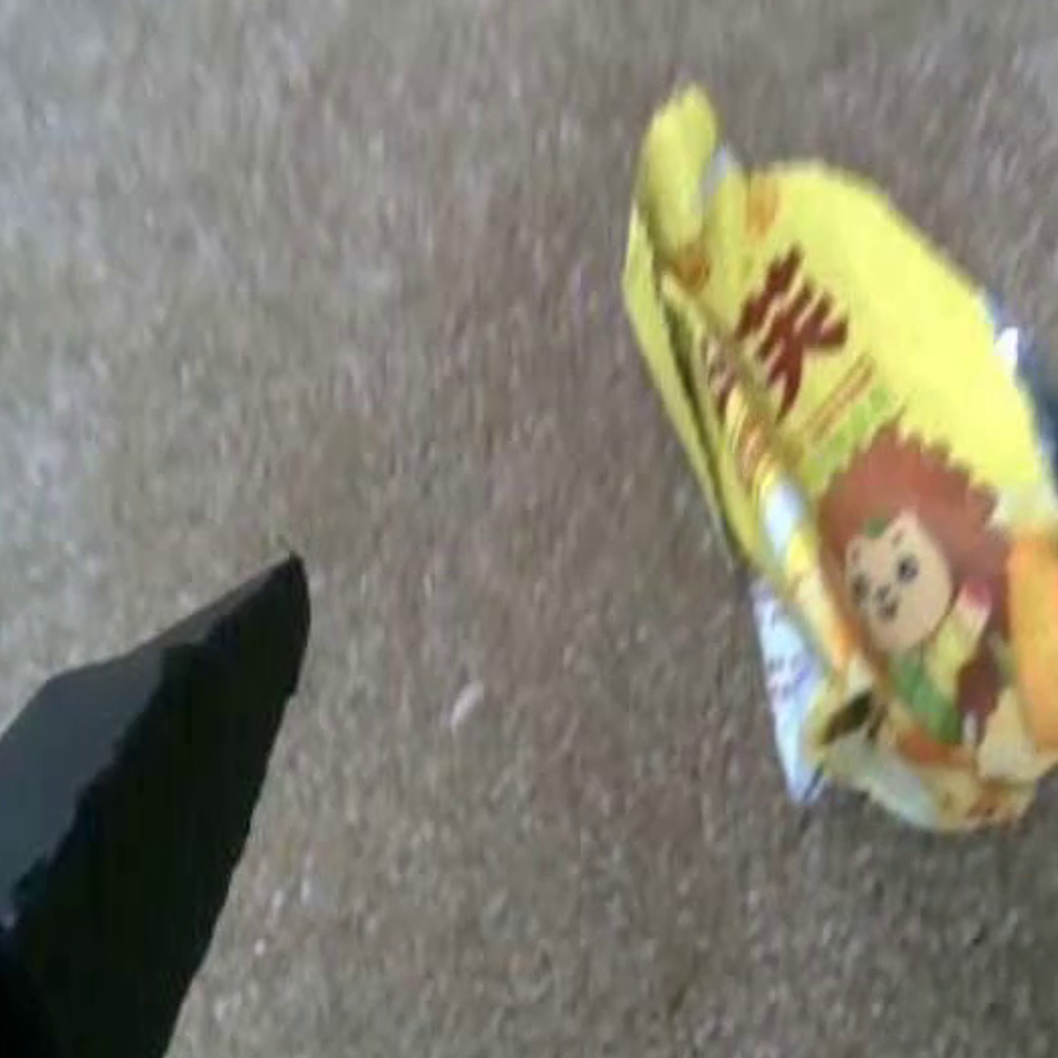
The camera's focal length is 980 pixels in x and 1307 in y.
**Does the width of the yellow wrapper at (854, 409) exceed 2.9 cm?
a) No
b) Yes**
b

